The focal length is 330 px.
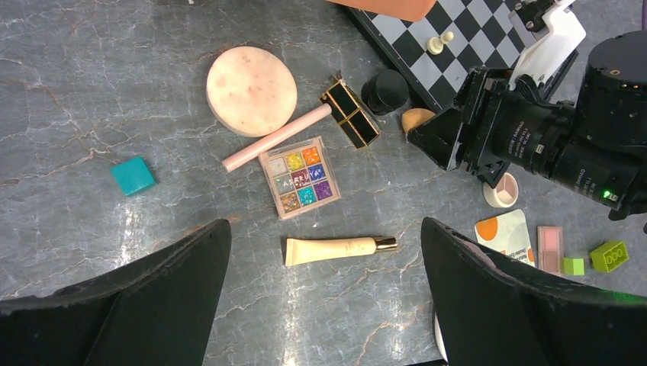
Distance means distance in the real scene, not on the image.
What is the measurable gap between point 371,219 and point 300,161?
0.11 m

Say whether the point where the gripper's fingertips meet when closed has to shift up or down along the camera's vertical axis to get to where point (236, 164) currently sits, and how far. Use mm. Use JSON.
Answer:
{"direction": "up", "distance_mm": 37}

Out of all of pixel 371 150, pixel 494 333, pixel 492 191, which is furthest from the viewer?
pixel 492 191

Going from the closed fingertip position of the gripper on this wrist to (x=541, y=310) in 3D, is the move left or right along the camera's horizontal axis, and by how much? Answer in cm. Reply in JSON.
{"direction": "right", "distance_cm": 4.4}

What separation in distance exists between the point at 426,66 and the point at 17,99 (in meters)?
0.41

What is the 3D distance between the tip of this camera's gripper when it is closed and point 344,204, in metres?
0.22

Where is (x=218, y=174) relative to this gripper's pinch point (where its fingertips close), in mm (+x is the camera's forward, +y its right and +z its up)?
(168, -104, 28)

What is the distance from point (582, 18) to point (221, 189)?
697 mm

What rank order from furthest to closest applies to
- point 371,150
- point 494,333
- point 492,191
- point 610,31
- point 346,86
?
point 610,31 > point 492,191 > point 371,150 > point 346,86 > point 494,333

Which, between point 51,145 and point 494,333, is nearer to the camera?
point 494,333

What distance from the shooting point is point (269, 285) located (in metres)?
0.33

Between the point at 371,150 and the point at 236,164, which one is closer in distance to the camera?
the point at 236,164

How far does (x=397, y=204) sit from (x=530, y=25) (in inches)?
8.56

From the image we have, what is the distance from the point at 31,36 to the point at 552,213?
662 mm

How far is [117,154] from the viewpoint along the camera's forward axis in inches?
11.23

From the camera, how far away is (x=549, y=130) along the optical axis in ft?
0.85

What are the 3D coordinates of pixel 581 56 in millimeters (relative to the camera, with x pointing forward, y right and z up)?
(580, 450, 226)

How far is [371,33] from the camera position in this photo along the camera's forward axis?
37.6 centimetres

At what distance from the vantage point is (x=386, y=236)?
384 mm

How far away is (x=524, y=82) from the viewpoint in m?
0.28

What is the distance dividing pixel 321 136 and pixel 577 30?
9.59 inches

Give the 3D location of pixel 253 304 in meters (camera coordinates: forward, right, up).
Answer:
(0.320, -0.073, -0.117)

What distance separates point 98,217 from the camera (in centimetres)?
27.6

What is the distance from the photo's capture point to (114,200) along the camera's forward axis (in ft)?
0.92

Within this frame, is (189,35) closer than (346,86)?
Yes

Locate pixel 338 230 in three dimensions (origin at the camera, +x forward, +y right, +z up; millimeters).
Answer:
(362, 11, -51)

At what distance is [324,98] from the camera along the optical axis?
0.36 metres
